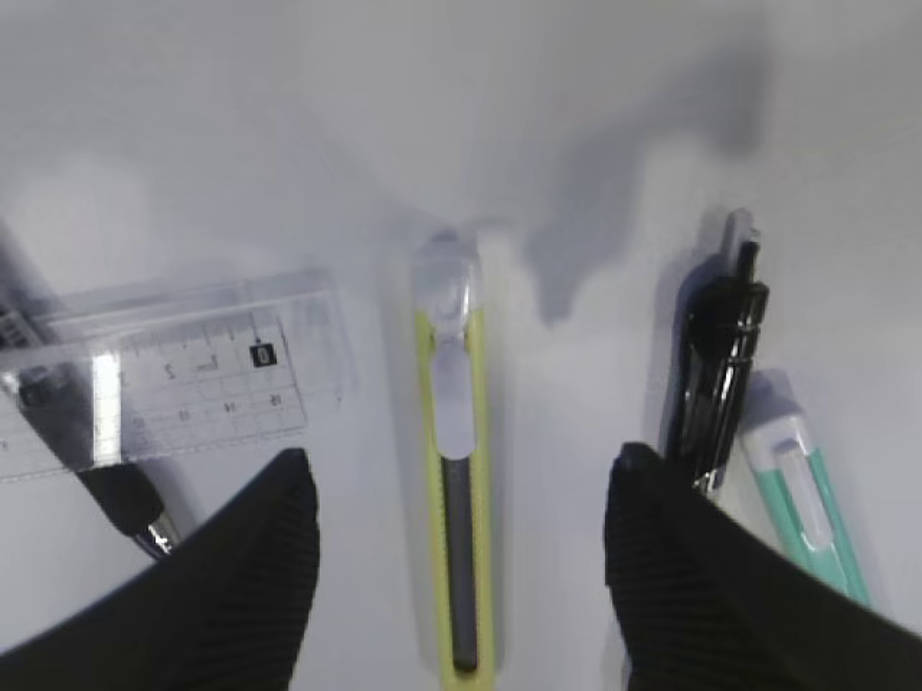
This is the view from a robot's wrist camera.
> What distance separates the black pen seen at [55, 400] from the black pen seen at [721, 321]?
14.4 cm
